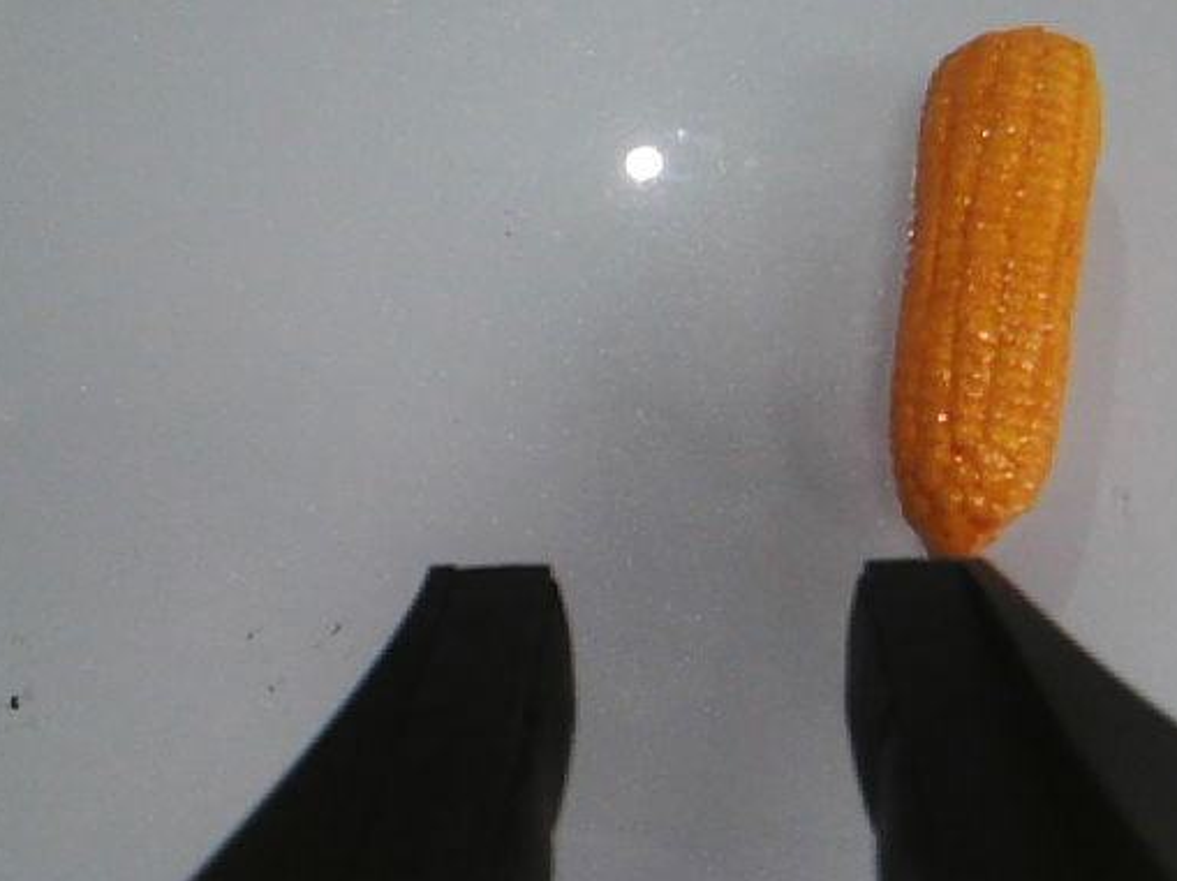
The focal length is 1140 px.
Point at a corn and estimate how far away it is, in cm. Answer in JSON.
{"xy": [1009, 126], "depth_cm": 27.2}
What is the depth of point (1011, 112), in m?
0.273
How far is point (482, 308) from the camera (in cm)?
32.4
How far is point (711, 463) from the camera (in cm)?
29.7
